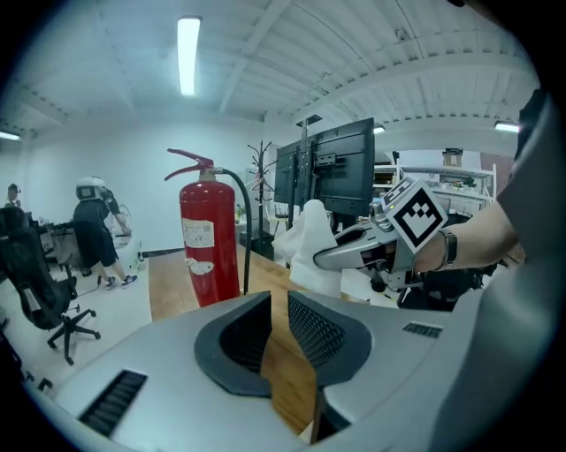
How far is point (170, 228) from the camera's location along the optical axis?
2.01 metres

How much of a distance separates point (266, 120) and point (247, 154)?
89.4cm

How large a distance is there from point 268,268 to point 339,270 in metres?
0.51

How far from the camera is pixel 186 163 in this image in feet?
6.47

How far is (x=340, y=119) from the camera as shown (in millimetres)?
2397

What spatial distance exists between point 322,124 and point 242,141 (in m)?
1.92

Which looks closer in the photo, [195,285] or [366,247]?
[366,247]

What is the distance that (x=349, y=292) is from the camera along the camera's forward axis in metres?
1.41

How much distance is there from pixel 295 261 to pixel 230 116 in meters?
3.10

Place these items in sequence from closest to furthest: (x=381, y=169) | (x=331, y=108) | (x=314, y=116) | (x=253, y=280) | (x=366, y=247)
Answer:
(x=366, y=247), (x=253, y=280), (x=314, y=116), (x=331, y=108), (x=381, y=169)

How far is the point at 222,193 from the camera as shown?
0.26 metres

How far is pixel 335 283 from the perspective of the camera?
0.20m

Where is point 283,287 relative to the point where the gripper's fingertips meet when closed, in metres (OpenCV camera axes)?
(0.012, 0.219, 0.405)

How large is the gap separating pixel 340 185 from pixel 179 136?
2.68 meters

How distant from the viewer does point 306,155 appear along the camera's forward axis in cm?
104.8

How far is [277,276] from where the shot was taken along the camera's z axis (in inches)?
23.21

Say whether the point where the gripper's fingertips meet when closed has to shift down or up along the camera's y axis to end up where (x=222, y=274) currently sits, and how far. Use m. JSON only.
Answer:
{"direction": "down", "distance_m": 0.069}

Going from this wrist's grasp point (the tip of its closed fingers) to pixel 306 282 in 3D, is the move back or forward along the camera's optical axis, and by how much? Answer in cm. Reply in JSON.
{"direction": "forward", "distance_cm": 9.2}

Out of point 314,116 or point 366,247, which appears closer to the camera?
point 366,247

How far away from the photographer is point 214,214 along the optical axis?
251mm

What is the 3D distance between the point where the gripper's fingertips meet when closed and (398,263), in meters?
0.15

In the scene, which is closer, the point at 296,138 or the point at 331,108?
the point at 331,108

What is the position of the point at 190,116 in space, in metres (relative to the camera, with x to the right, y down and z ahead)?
(-1.609, -1.919, 1.799)

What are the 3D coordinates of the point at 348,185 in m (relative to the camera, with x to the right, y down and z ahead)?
(0.497, -0.255, 0.877)

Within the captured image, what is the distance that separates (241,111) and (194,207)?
3102mm

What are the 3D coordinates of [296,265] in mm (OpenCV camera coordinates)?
(29, 70, 206)

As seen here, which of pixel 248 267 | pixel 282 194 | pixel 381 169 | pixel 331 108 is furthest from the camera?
pixel 381 169
